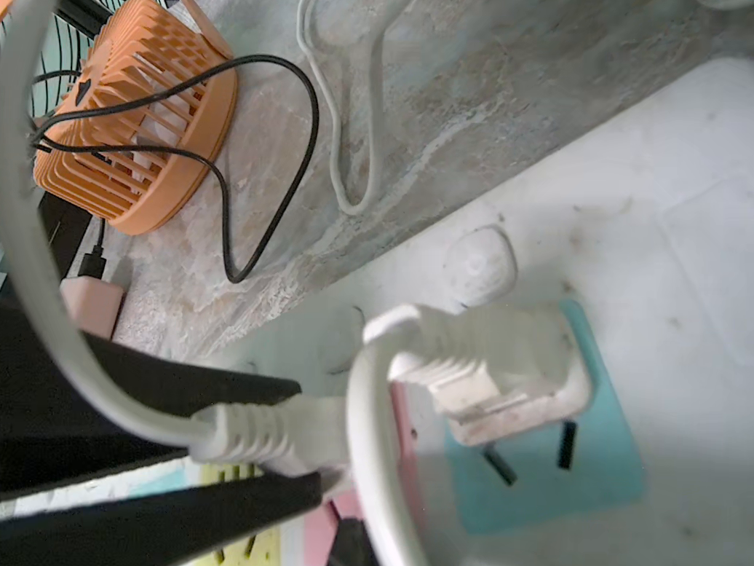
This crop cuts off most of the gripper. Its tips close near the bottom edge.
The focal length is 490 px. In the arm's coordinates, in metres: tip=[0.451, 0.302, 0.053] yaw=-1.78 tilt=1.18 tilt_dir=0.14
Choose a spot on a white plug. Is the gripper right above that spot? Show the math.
White plug: at (489, 404)
Going straight down, the gripper lands at: (477, 558)
Offset right in the image ≈ 0.028 m
Offset up in the image ≈ 0.021 m
Image right, in the arm's axes = (cos(yaw), sin(yaw)) = (cos(-1.78), sin(-1.78)) = (-0.208, -0.978)
Image up, in the arm's axes = (-sin(yaw), cos(yaw)) = (0.978, -0.208)
Move = offset right × image right + offset up × image up = 0.028 × (-0.208, -0.978) + 0.021 × (0.978, -0.208) = (0.015, -0.032) m
Target = tip + move = (0.451, 0.302) + (0.015, -0.032) = (0.466, 0.270) m
Distance to move = √(0.015² + (-0.032)²) = 0.035 m
Lined up (within 0.02 m)? 0.035 ≥ 0.02, so no
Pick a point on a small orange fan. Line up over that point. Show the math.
Small orange fan: at (149, 52)
Going straight down, the gripper lands at: (477, 558)
Offset right in the image ≈ -0.136 m
Offset up in the image ≈ 0.235 m
Image right, in the arm's axes = (cos(yaw), sin(yaw)) = (cos(-1.78), sin(-1.78)) = (-0.208, -0.978)
Image up, in the arm's axes = (-sin(yaw), cos(yaw)) = (0.978, -0.208)
Move = offset right × image right + offset up × image up = -0.136 × (-0.208, -0.978) + 0.235 × (0.978, -0.208) = (0.258, 0.084) m
Target = tip + move = (0.451, 0.302) + (0.258, 0.084) = (0.709, 0.386) m
Distance to move = √(0.258² + 0.084²) = 0.271 m
Lined up already (within 0.02 m)? 0.271 ≥ 0.02, so no
